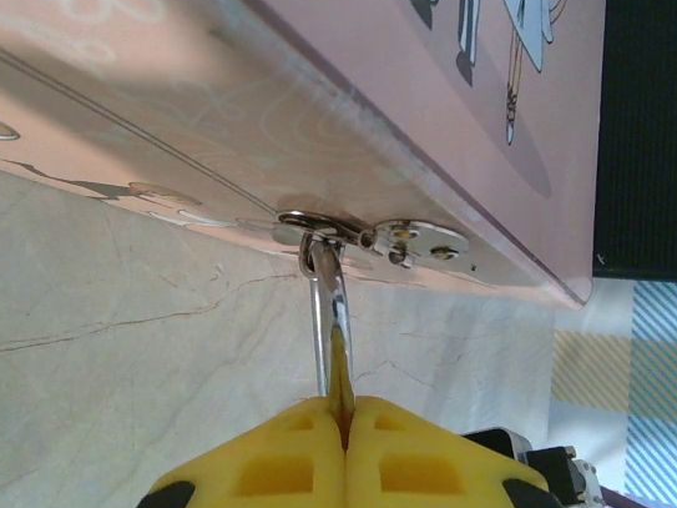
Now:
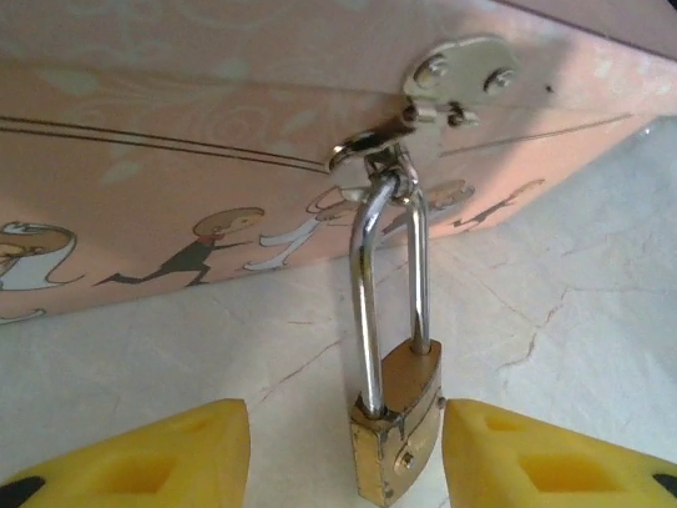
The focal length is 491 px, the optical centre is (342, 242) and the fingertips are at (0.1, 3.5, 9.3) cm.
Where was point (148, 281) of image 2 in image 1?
[56, 180]
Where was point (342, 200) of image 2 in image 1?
[269, 229]
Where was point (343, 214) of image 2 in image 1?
[263, 232]
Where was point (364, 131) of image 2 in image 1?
[324, 215]
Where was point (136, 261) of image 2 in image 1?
[57, 168]
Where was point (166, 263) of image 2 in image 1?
[83, 182]
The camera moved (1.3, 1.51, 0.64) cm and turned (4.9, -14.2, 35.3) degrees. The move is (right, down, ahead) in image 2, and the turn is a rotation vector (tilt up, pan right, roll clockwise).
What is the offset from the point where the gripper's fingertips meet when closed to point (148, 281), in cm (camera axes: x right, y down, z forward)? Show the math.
In image 1: (56, 180)
Lens distortion: small
With the camera's turn undone = (56, 180) rotated by (-4.9, 14.2, -35.3) degrees = (220, 349)
Disparity in x = 220 - 148 = 72 px
Pixels from centre = 220 - 342 = -122 px
Depth = (focal length · move right - pixels from centre · move ahead) / disparity = (491 · 1.3 - (-122) · 0.64) / 72 = (638.3 - (-78.08)) / 72 = 716.38 / 72 = 9.9 cm
Right of the camera = (x - centre x) · depth / focal length = (148 - 342) · 9.9 / 491 = -3.9 cm
Down from the camera = (y - centre y) · depth / focal length = (281 - 242) · 9.9 / 491 = 0.8 cm
From the fingertips = (right, down, depth) - fingertips = (-3.9, 0.8, 9.9) - (0.1, 3.5, 9.3) = (-4.0, -2.7, 0.6) cm
If I closed now, would that point be between the fingertips? no
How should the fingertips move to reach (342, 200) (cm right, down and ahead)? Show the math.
In image 1: (269, 229)
Lens distortion: small
With the camera's turn undone = (269, 229) rotated by (-4.9, 14.2, -35.3) degrees = (402, 277)
Disparity in y = 277 - 200 = 77 px
Pixels from centre = 277 - 242 = 35 px
Depth = (focal length · move down - pixels from centre · move ahead) / disparity = (491 · 1.51 - 35 · 0.64) / 77 = (741.41 - 22.4) / 77 = 719.01 / 77 = 9.3 cm
Right of the camera = (x - centre x) · depth / focal length = (342 - 342) · 9.3 / 491 = 0.0 cm
Down from the camera = (y - centre y) · depth / focal length = (200 - 242) · 9.3 / 491 = -0.8 cm
From the fingertips = (right, down, depth) - fingertips = (0.0, -0.8, 9.3) - (0.1, 3.5, 9.3) = (-0.1, -4.3, 0.0) cm
If I closed now, would that point be between the fingertips? no
